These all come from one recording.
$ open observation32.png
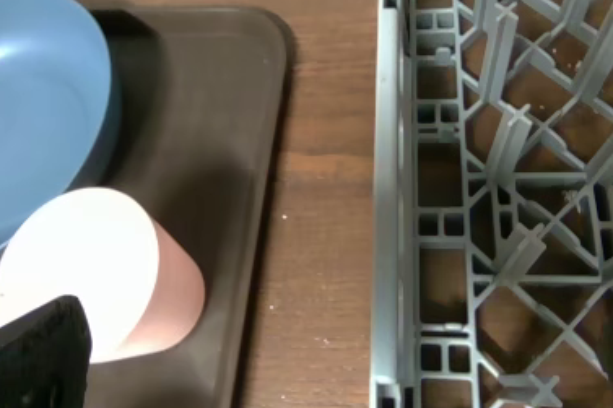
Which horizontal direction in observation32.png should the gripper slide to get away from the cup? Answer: Right.
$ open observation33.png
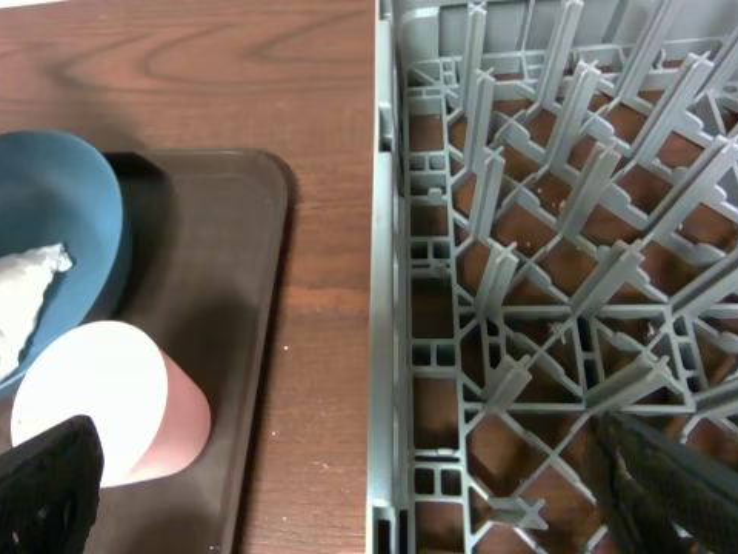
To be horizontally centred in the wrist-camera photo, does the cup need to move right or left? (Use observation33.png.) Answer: Right.
